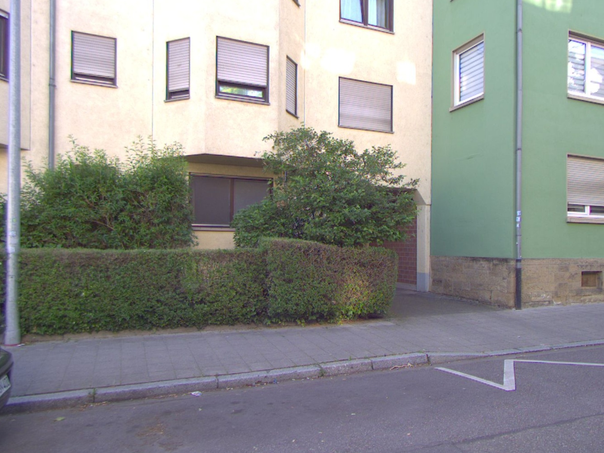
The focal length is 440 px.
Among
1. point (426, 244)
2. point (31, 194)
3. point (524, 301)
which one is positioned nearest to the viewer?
point (31, 194)

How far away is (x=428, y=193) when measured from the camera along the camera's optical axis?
12.9 metres

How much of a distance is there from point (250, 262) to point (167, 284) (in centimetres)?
142

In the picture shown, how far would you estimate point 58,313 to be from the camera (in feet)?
22.2

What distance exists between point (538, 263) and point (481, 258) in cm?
130

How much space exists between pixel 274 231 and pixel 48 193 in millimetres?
3879

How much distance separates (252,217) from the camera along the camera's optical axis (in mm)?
8691

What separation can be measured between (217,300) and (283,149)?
13.2ft

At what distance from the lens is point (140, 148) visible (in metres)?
10.1

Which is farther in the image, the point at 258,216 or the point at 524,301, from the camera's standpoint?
the point at 524,301

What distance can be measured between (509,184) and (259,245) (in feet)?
20.3

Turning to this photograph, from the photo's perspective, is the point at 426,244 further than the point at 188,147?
Yes

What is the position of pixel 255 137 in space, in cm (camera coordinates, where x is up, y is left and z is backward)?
(189, 103, -1002)

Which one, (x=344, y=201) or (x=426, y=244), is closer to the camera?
(x=344, y=201)

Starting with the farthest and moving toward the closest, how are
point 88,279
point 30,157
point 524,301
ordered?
1. point 524,301
2. point 30,157
3. point 88,279

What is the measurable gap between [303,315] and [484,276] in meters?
5.18

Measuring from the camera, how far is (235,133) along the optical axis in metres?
9.85

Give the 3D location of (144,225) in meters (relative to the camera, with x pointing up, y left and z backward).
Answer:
(0.02, 2.94, -8.45)

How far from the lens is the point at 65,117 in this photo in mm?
9604

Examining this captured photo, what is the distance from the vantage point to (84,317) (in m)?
6.90

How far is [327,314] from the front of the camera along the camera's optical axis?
8306 millimetres

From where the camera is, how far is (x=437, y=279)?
40.8 ft

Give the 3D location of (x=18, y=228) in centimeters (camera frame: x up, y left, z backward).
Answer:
(-3, 465, -749)
